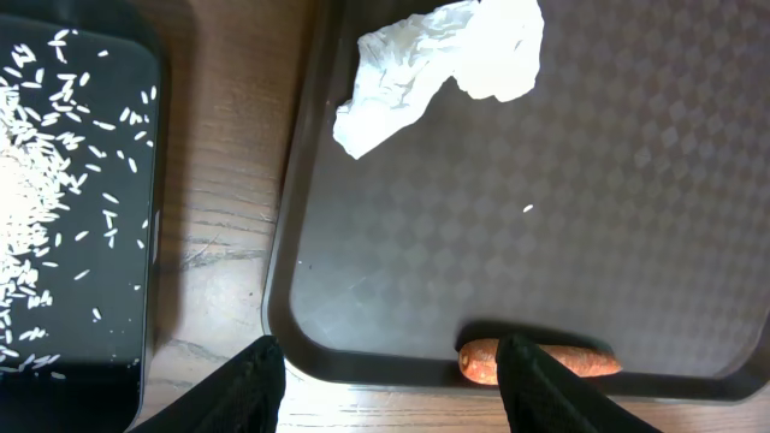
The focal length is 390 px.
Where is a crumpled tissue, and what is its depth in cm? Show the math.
Location: (439, 66)
Opposite edges: (347, 101), (543, 26)
Size in pixels = sqrt((543 - 347)**2 + (101 - 26)**2) = 210 px
Physical size ~ 9.9 cm
Distance = focal length * physical size / size in pixels = 390 * 9.9 / 210 = 18.4 cm
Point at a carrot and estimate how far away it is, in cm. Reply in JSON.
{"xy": [581, 361], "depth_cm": 25.6}
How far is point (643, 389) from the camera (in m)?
0.29
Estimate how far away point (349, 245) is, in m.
0.22
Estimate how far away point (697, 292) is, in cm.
29.4
